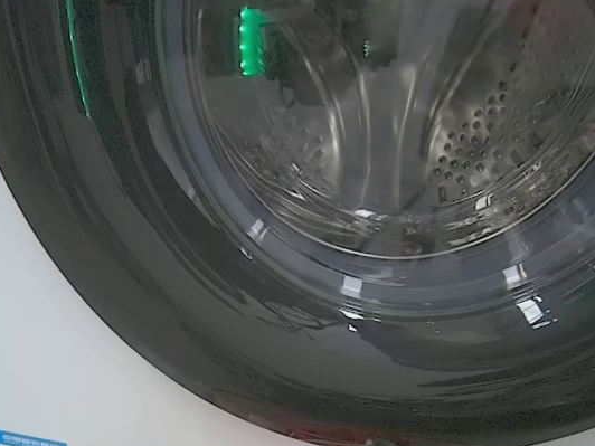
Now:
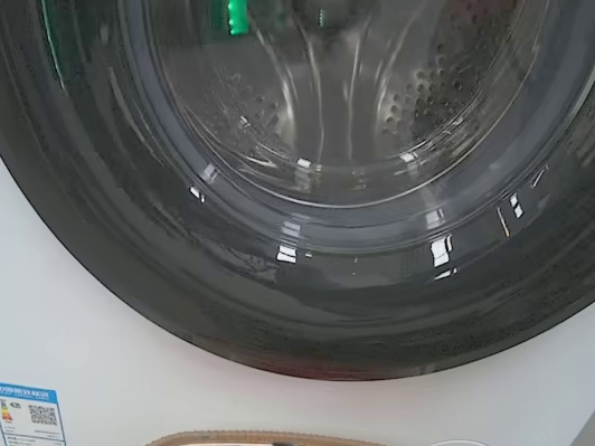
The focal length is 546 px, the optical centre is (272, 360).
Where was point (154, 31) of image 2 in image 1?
[191, 51]
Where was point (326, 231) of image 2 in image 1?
[382, 289]
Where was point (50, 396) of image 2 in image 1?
out of view
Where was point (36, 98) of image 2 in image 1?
[50, 123]
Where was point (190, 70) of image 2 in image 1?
[230, 97]
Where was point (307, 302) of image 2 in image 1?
[353, 364]
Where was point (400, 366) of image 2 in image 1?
[455, 442]
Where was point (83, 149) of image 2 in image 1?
[102, 181]
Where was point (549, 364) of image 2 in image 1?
out of view
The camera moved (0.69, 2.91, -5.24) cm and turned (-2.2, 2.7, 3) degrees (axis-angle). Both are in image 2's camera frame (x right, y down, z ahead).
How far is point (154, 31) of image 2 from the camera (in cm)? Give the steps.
Same point in image 1: (191, 51)
Lens distortion: small
With the camera's turn undone = (191, 51) rotated by (2.2, -2.7, -3) degrees = (145, 25)
Disparity in x = 145 − 154 = -9 px, too small to triangulate
Depth ≈ 32.6 cm
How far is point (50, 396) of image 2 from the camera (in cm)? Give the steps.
Same point in image 1: out of view, so can't triangulate
Depth ≈ 49.1 cm
